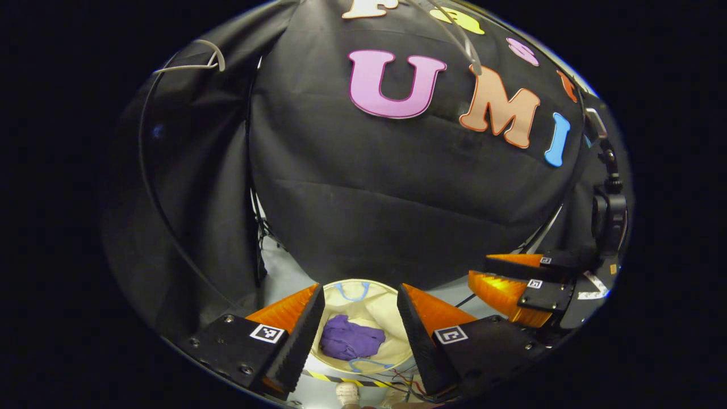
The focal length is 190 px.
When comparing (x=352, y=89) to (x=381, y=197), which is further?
(x=381, y=197)

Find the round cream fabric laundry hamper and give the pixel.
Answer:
(386, 304)

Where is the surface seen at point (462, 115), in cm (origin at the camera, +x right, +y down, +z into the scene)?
(30.0, -31.9, 42.1)

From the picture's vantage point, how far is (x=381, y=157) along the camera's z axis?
54.3 cm

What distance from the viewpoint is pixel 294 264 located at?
1080 mm

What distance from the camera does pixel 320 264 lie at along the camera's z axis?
0.873m

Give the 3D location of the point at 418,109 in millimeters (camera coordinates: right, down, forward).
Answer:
(164, -329, 447)

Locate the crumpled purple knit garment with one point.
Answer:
(352, 339)

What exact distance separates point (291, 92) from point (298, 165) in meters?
0.286

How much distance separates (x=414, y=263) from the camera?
800 mm

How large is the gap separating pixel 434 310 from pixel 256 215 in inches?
33.36

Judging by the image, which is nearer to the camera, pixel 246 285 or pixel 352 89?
pixel 352 89

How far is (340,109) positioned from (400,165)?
27.3 centimetres

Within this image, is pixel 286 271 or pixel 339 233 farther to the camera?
pixel 286 271

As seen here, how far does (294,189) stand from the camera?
61.0 cm

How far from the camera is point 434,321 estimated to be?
0.276ft

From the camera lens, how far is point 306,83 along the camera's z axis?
414 mm

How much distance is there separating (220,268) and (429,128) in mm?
969

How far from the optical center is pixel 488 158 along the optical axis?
495 millimetres
